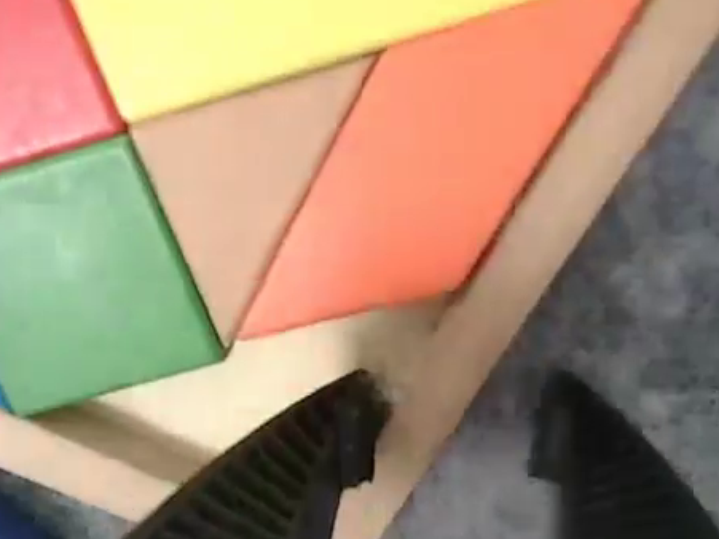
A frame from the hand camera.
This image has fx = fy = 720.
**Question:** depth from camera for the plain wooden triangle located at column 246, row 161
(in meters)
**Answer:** Estimated at 0.105 m.

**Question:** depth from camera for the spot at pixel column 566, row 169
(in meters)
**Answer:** Estimated at 0.101 m.

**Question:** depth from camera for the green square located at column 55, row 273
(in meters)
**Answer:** Estimated at 0.112 m.

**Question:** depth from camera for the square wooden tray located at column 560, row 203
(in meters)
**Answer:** Estimated at 0.103 m.

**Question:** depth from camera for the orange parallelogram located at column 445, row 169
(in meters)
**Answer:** Estimated at 0.103 m.

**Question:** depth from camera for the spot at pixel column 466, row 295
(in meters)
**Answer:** Estimated at 0.110 m.

